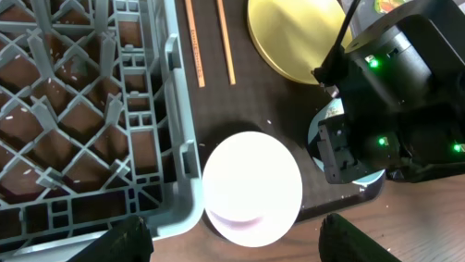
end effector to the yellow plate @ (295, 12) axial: 41.2 cm.
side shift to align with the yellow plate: 9.7 cm right.
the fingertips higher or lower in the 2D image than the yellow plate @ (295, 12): Lower.
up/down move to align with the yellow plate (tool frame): 2.4 cm up.
